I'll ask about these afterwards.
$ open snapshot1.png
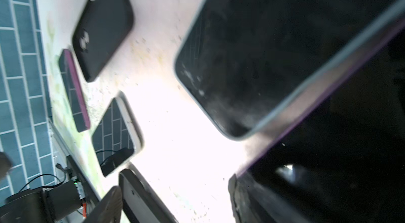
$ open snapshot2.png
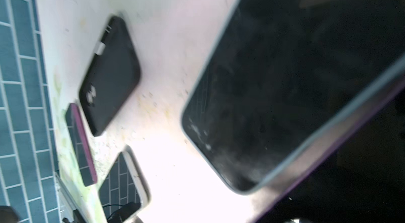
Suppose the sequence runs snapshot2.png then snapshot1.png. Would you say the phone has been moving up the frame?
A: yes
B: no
A
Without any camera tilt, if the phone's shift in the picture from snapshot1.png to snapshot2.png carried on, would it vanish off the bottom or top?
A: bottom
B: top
A
